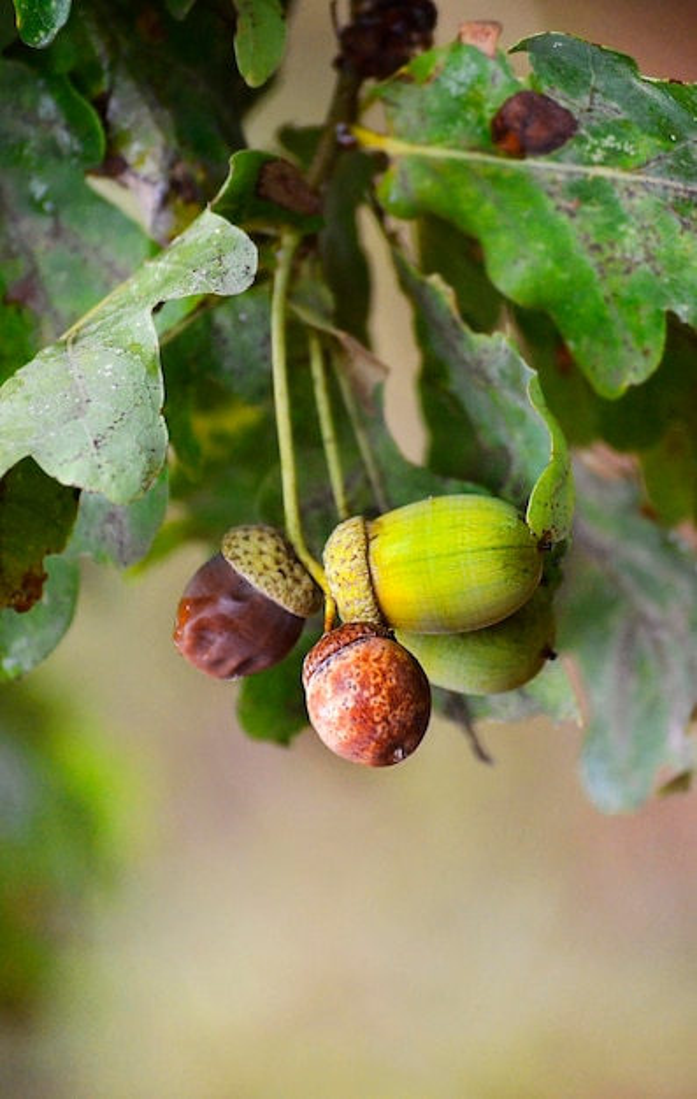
(1) From the camera's point of view, is the textured acorn cap at 352,573 or the green oak leaf at 485,409 farther away?
A) the green oak leaf
B) the textured acorn cap
Solution: A)
(2) Let me check the distance from the thin stem at 285,406 to the acorn at 434,566.
A) 0.02 m
B) 0.04 m
C) 0.06 m
Solution: B)
(3) How far back from the lens is the acorn at 434,566?
A) 0.22 m
B) 0.07 m
C) 0.04 m
D) 0.12 m
Solution: A)
(4) How far into the scene is the brown acorn at 244,604, counting from the camera?
A) 0.14 m
B) 0.24 m
Solution: B)
(5) Tell me if the thin stem at 285,406 is beyond 0.58 m from the camera.
A) No
B) Yes
Solution: A)
(6) How much more distant than the cluster of acorns at 385,611 is the surface at 185,373?
A) 0.03 m
B) 0.12 m
C) 0.01 m
D) 0.05 m
Solution: D)
(7) Guess how far the surface at 383,48 is from the lens.
A) 0.15 m
B) 0.58 m
C) 0.29 m
Solution: C)
(8) Tell me the distance from the viewpoint to the surface at 41,309.
A) 0.14 m
B) 0.53 m
C) 0.07 m
D) 0.27 m
Solution: D)
